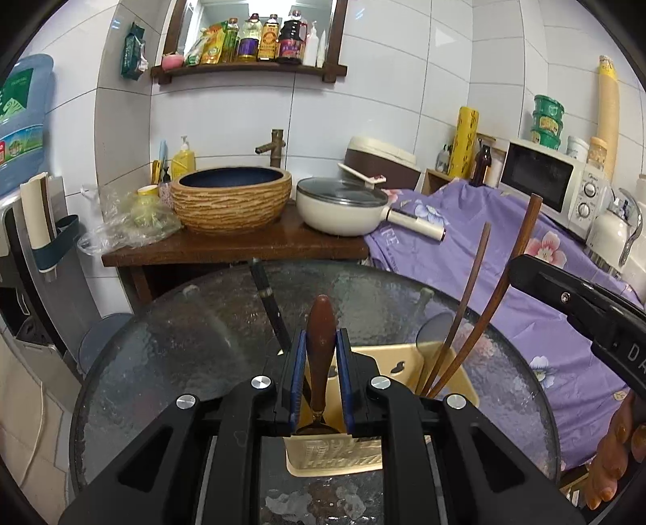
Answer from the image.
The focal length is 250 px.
The camera sees the beige plastic utensil holder @ (404, 364) at a depth of 7.8 in.
The camera sees the wooden counter @ (242, 246) at a depth of 24.1 in.
The camera sees the brown wooden-handled utensil @ (321, 335) at a depth of 4.5 in.
The camera sees the woven basin @ (232, 198) at a depth of 22.3 in.
The camera sees the purple floral cloth @ (523, 330) at a depth of 19.2 in.
The camera sees the black-handled utensil @ (269, 299) at a depth of 6.0 in.
